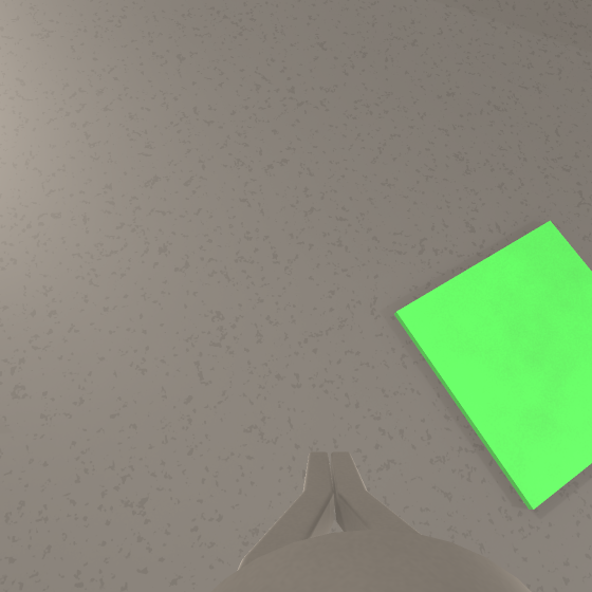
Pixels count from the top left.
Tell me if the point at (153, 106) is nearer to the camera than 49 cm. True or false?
True
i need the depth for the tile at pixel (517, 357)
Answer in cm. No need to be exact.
22 cm
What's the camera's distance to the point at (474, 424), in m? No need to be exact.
0.21 m
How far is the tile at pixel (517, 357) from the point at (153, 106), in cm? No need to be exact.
20 cm
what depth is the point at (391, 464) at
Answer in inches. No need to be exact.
8 in
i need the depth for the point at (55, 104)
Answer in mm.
242 mm
